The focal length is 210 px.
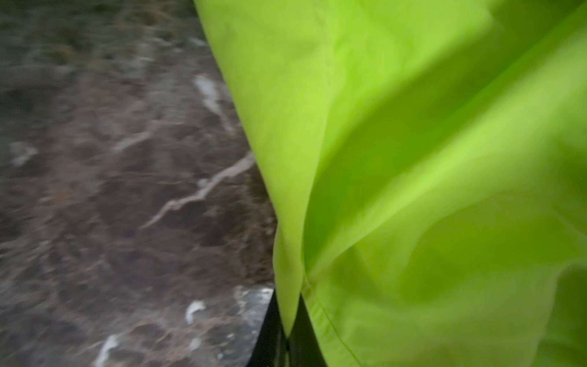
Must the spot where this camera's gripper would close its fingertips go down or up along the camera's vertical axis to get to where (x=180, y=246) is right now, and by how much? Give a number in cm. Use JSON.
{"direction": "up", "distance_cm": 2.1}

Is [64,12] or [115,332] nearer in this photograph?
[64,12]

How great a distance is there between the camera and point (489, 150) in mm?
95

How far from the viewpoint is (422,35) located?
0.09 m

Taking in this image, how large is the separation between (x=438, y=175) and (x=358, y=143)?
0.04m

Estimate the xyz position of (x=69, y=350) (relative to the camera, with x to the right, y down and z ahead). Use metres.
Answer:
(-0.110, 0.079, 0.102)

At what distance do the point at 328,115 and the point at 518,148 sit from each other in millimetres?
90

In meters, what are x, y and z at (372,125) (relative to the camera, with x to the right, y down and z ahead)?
(0.039, -0.024, 0.095)

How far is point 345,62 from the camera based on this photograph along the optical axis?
3.53 inches

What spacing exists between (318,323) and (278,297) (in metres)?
0.05

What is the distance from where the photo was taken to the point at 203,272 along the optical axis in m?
0.10

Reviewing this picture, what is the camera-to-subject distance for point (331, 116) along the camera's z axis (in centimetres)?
9.5

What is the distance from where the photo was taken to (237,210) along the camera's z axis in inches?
3.97

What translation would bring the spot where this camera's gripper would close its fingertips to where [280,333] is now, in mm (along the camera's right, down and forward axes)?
(-3, -7, -32)

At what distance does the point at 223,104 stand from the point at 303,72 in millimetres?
38

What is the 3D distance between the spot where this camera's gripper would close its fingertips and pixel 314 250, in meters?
0.02

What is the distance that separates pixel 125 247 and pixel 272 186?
0.07m

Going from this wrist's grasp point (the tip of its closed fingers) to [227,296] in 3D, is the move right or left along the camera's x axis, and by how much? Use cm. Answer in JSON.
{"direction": "left", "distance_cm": 3.2}

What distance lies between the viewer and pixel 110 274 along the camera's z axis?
99mm

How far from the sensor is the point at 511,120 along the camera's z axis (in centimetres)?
9.1

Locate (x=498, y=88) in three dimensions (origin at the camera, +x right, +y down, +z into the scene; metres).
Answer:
(0.094, -0.039, 0.091)

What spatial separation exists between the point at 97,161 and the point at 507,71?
188 mm

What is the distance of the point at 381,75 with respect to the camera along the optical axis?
0.09 m
